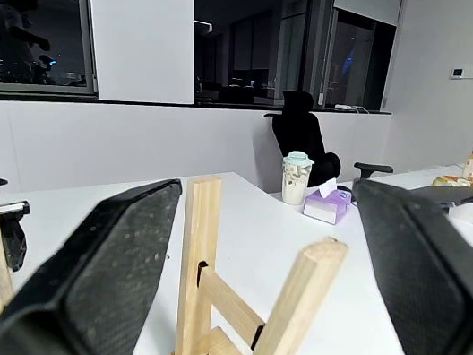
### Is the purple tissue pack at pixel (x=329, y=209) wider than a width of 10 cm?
No

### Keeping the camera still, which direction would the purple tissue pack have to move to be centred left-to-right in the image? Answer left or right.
left

